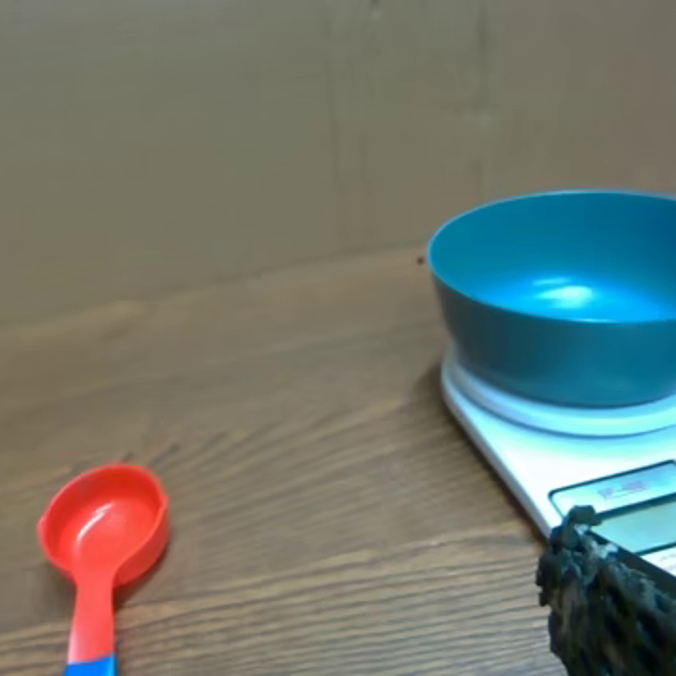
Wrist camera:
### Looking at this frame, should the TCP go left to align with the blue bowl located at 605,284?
Nope

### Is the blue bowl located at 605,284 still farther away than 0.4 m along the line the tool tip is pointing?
Nope

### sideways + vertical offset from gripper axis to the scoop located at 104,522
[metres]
left: 0.085 and down: 0.161

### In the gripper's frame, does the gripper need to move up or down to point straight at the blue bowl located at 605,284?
down

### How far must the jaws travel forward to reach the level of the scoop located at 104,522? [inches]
7.1

